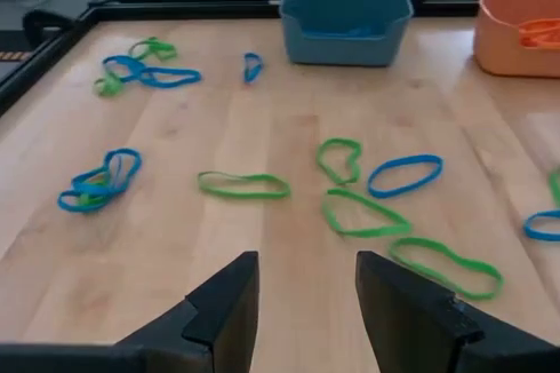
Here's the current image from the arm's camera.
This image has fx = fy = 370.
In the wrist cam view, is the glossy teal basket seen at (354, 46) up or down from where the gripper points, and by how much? It's 8.8 centimetres up.
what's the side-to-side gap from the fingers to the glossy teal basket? For the glossy teal basket: 8.2 centimetres to the right.
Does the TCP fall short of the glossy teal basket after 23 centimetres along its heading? yes
